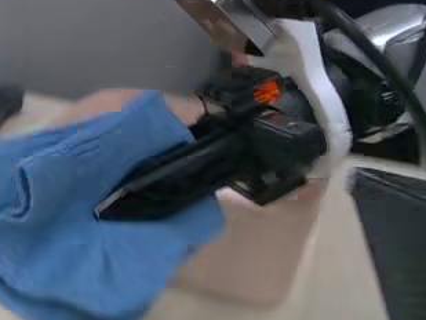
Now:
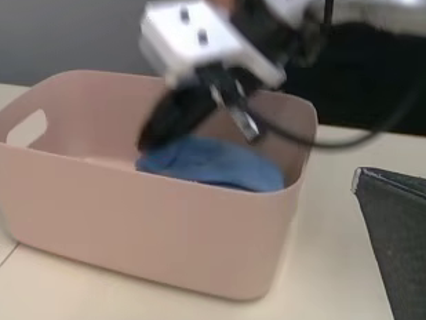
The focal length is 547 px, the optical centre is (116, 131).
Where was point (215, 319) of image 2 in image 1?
[234, 319]
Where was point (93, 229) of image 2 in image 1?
hidden
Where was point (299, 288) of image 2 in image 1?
[312, 298]
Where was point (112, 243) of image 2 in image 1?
hidden
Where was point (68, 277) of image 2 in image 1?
hidden
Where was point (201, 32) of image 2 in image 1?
moved
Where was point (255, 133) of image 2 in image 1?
moved
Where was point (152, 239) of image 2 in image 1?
hidden
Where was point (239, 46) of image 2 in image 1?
moved
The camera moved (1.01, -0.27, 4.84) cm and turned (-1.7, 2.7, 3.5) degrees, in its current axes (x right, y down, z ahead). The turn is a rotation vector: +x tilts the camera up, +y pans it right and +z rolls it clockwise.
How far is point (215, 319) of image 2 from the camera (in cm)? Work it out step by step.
In image 1: (234, 319)
Lens distortion: small
With the camera's turn undone = (234, 319) rotated by (1.7, -2.7, -3.5) degrees = (217, 293)
Disparity in y = 293 - 319 = -26 px
Pixels from centre = 293 - 131 = 162 px
Depth = (focal length * move down - pixels from centre * move ahead) / disparity = (547 * (-0.27) - 162 * 4.84) / (-26) = (-147.69 - 784.08) / (-26) = -931.77 / (-26) = 35.8 cm
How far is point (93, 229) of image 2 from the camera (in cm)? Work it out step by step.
In image 1: hidden, so can't triangulate
Depth: about 37.9 cm
